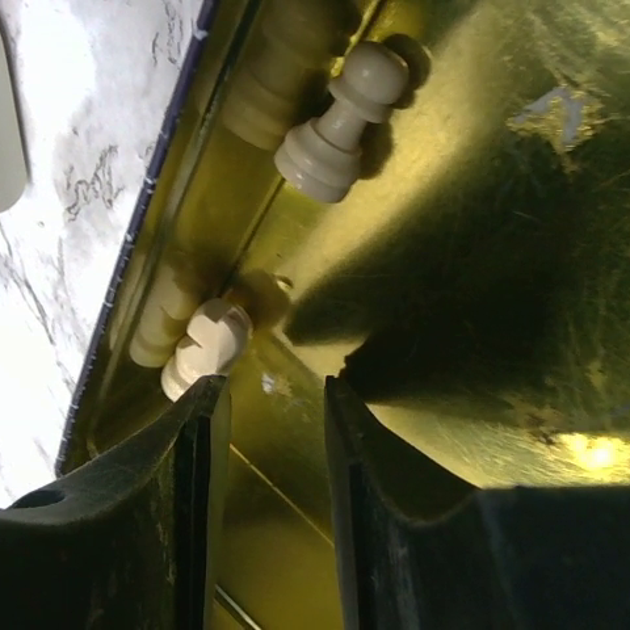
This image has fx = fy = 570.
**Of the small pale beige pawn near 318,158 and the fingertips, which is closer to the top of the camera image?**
The small pale beige pawn near 318,158

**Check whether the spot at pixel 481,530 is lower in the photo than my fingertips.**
Yes

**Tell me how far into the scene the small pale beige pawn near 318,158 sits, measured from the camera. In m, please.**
0.10 m

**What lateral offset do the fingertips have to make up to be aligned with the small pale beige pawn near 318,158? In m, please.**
Right 0.01 m

